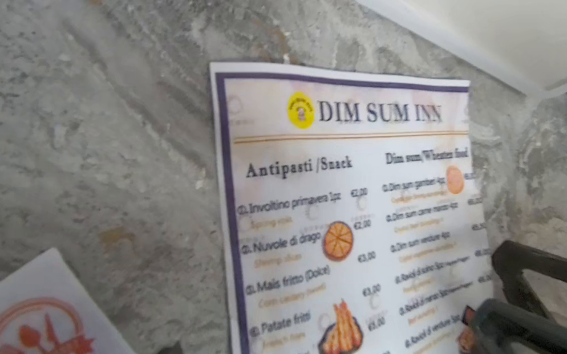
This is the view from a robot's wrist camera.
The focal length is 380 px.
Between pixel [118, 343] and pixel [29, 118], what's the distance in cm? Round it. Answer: 6 cm
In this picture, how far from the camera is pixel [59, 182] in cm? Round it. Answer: 11 cm
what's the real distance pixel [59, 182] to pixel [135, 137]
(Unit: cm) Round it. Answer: 2 cm
